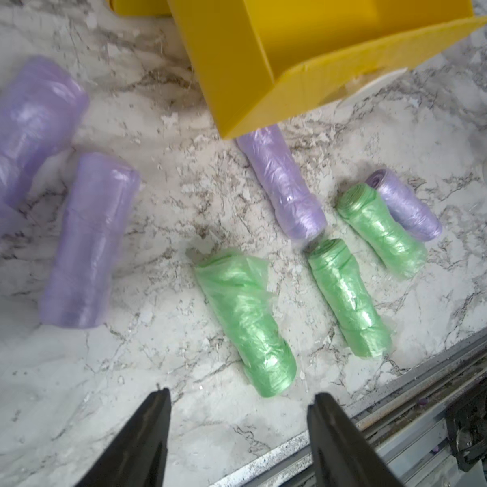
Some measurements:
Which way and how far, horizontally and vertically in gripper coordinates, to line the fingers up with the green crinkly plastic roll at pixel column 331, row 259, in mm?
right: 88, down: 34
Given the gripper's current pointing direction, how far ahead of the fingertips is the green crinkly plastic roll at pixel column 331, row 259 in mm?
158
